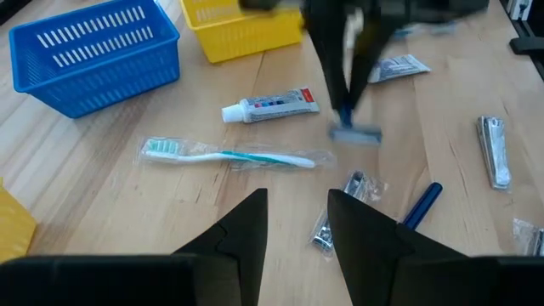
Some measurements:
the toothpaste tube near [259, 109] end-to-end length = 101 millimeters
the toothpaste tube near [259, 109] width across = 24 millimeters
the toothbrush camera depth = 256 millimeters
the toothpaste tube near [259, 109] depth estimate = 275 millimeters
